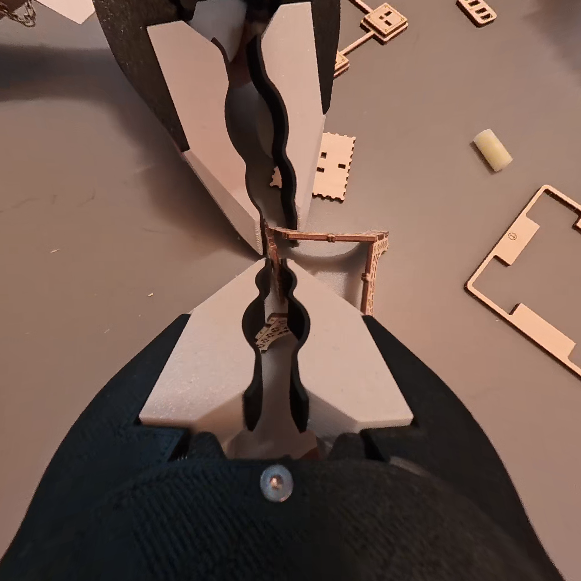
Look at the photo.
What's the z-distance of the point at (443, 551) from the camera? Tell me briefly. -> I'd say 1.7 inches.
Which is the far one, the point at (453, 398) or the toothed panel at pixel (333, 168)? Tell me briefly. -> That would be the toothed panel at pixel (333, 168).
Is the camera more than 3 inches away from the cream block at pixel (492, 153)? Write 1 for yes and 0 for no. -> 1
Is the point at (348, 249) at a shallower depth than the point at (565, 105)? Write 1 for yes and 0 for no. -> 1
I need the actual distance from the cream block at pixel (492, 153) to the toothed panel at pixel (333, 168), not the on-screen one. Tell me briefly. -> It comes to 3.9 inches.
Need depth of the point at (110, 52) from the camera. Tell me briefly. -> Roughly 7.6 inches from the viewpoint.
